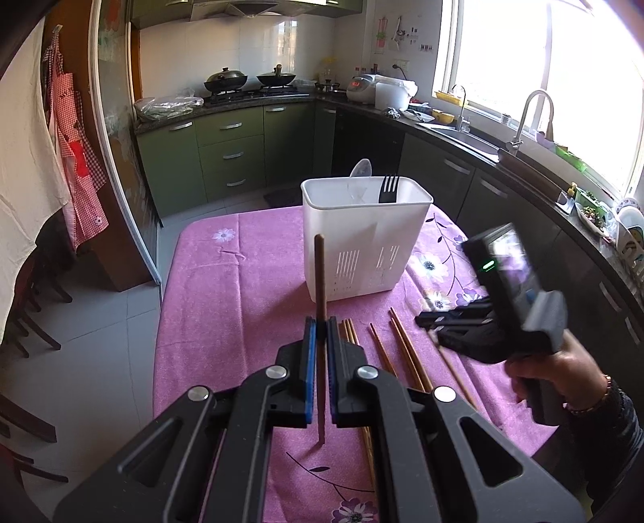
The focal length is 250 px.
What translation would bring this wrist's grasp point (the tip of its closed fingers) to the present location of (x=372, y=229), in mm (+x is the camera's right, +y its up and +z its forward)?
(58, 72, 131)

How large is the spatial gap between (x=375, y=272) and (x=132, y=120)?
1769 millimetres

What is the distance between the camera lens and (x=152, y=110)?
1072mm

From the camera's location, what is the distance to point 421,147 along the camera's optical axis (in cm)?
95.8

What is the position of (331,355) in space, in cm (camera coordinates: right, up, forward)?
(0.5, -3.6, 9.4)

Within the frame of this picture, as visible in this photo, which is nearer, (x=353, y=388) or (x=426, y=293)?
(x=353, y=388)

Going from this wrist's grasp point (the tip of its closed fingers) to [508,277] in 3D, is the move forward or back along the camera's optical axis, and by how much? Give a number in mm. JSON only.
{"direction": "forward", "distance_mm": 23}

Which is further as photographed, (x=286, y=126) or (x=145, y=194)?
(x=286, y=126)

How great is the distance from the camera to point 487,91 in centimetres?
99.6

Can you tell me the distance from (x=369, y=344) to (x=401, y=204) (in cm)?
17.5

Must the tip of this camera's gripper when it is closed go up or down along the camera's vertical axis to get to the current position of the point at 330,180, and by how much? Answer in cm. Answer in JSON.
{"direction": "up", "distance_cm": 13.1}

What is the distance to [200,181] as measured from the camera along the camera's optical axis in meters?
1.562

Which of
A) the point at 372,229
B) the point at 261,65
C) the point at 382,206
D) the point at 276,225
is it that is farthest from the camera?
the point at 261,65

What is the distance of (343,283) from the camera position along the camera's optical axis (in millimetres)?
321

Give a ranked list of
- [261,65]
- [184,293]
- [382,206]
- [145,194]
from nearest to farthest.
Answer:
[382,206] < [184,293] < [145,194] < [261,65]

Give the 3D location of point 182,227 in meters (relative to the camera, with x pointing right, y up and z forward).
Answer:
(-1.014, 0.266, 1.620)

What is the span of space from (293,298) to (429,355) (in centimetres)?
20.6

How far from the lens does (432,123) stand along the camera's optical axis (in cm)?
110.0

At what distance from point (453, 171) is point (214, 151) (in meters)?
1.454

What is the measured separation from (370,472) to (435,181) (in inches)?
42.41

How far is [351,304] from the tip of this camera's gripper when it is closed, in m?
0.220

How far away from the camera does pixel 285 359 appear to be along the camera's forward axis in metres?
0.090

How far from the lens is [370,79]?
47.13 inches

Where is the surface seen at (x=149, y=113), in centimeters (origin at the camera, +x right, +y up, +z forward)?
(-108.0, 95.6, 107.7)

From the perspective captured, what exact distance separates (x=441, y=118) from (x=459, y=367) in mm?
1374

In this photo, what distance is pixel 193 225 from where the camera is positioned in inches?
18.22

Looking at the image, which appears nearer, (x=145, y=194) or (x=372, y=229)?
(x=372, y=229)
